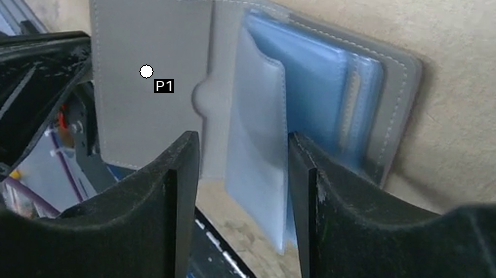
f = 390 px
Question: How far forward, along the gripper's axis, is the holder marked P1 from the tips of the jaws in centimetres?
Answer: 4.5 centimeters.

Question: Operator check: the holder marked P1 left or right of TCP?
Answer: Left.

